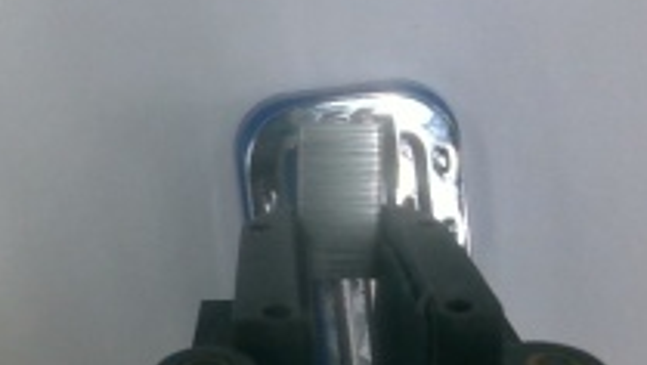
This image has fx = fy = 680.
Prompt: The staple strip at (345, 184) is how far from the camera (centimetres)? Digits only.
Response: 11.5

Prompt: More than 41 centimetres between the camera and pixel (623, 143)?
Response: No

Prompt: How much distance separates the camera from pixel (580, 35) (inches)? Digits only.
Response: 7.3

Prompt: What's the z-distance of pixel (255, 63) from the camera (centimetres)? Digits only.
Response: 17.9

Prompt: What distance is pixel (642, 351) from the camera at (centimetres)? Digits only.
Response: 19.0

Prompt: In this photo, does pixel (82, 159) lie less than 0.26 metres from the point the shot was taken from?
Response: Yes

